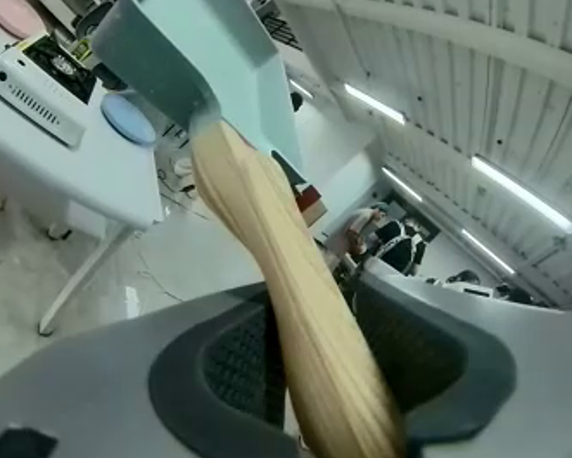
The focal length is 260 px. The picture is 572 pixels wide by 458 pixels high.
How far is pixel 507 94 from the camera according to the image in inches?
65.21

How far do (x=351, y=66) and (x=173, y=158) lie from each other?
130.32 inches

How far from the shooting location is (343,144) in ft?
18.09

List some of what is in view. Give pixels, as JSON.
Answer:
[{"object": "pan", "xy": [192, 33]}]

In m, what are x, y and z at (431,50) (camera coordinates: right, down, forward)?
(1.514, -1.832, 2.030)

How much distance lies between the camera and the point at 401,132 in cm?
427.6

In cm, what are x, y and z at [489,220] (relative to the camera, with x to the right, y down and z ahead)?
(385.7, 2.8, 413.1)

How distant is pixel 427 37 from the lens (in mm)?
1900

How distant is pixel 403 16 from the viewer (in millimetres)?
1733

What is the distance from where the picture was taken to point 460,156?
325.2 centimetres

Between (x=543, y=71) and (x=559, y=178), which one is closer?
(x=543, y=71)

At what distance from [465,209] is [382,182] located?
82.18 inches

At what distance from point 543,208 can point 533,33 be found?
1722mm

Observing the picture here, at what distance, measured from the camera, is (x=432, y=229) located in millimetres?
5638

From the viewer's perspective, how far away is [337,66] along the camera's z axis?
434.8 cm

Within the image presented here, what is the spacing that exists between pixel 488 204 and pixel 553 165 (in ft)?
6.89

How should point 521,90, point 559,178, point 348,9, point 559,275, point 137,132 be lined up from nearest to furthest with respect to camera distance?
point 137,132 → point 521,90 → point 559,178 → point 348,9 → point 559,275

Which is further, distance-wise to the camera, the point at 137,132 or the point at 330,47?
the point at 330,47
